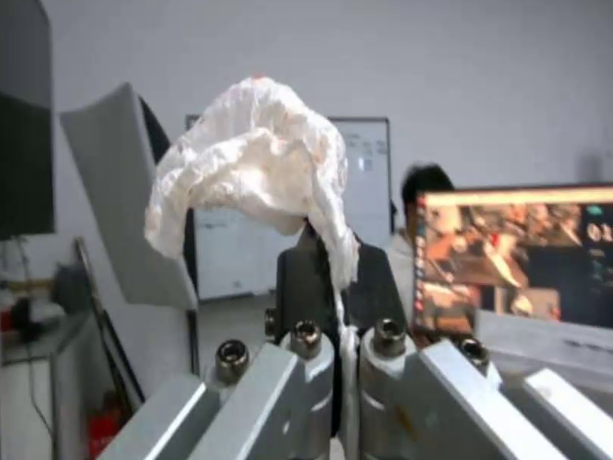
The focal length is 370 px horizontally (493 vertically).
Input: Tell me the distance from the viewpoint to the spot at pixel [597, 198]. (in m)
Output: 1.087 meters.
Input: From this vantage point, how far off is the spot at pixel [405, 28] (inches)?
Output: About 130.5 inches.
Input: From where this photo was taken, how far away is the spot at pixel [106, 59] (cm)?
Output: The depth is 264.5 centimeters.
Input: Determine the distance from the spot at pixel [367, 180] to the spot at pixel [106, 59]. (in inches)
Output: 82.8 inches
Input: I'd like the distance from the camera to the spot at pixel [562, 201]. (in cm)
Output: Estimated at 111.8 centimeters.
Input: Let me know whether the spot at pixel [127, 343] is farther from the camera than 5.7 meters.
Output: no
